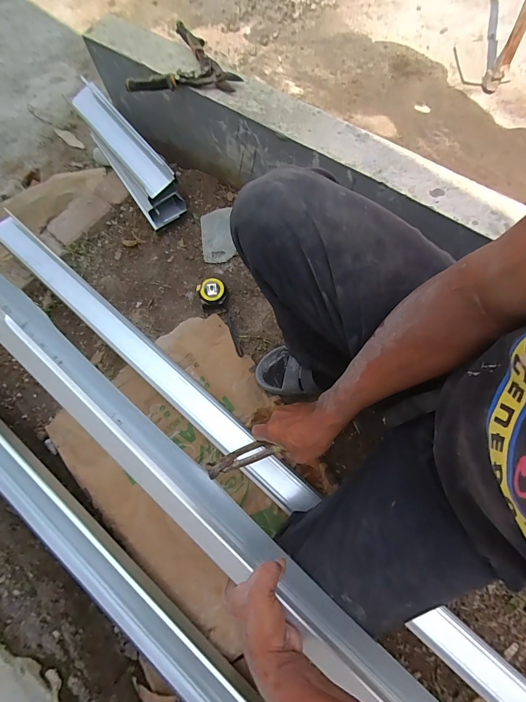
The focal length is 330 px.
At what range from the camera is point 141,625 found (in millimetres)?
578

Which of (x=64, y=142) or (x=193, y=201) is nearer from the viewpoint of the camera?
(x=193, y=201)

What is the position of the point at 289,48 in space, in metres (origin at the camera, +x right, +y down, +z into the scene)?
(0.109, -1.226, 1.345)

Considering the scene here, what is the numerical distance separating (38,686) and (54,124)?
5.605 feet

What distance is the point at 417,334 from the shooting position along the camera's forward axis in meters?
0.34

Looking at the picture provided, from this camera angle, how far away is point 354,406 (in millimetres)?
419

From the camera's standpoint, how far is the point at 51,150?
1.29m

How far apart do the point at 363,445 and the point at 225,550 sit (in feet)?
1.45

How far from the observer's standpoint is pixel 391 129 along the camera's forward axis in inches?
45.56

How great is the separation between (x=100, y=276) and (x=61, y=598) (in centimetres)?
68.8

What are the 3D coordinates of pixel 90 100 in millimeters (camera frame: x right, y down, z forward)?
(-434, -630, 832)

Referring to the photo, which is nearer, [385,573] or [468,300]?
[468,300]

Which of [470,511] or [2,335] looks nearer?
[470,511]

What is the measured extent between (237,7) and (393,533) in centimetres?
216.2

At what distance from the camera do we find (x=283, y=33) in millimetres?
1398

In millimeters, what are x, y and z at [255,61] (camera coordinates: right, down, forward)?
(-29, -1186, 1357)

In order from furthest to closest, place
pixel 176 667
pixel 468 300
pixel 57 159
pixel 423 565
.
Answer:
pixel 57 159
pixel 176 667
pixel 423 565
pixel 468 300

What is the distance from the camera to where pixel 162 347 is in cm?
78.3

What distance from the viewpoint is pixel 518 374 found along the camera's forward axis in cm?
25.2

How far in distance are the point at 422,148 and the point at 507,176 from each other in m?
0.28

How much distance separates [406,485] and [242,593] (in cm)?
24.6

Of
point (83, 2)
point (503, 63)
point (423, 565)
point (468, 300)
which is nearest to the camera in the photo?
point (468, 300)

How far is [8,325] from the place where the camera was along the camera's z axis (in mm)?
448
